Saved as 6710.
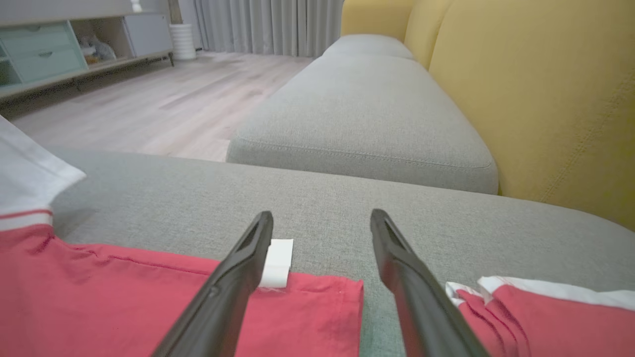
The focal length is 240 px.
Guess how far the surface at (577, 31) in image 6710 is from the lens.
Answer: 34.5 cm
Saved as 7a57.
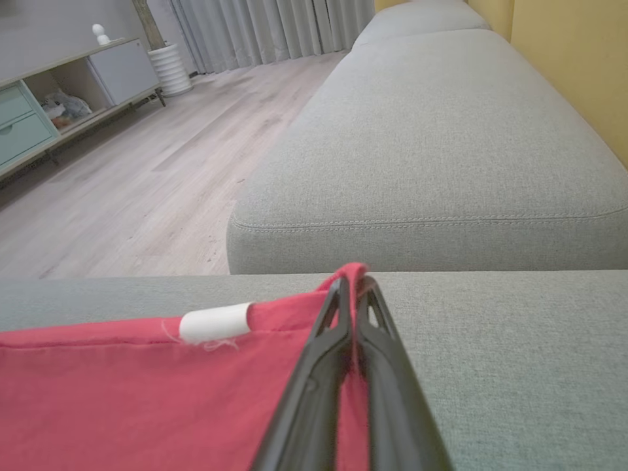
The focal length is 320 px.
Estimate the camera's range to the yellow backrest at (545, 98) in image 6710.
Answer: 39.5 cm
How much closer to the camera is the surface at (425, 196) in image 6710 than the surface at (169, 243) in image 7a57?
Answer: 81.8 cm
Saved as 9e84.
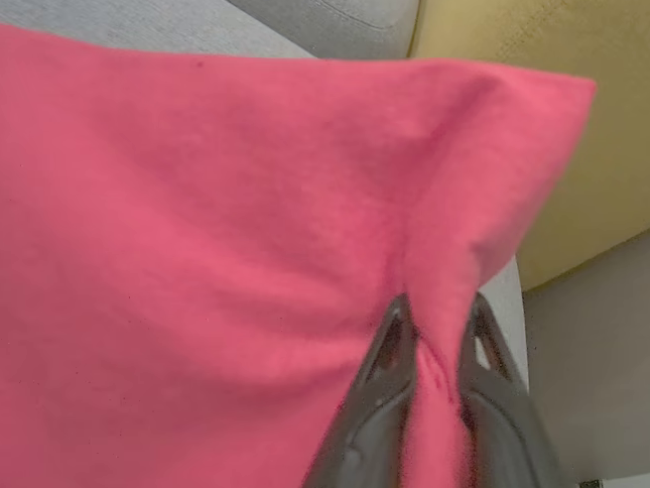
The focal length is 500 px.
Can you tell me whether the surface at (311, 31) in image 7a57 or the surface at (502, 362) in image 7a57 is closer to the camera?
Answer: the surface at (502, 362) in image 7a57
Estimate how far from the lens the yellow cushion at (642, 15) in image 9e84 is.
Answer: 32.6 cm
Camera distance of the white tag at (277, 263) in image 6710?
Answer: 19.0 cm
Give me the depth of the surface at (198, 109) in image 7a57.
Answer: 245.0 cm
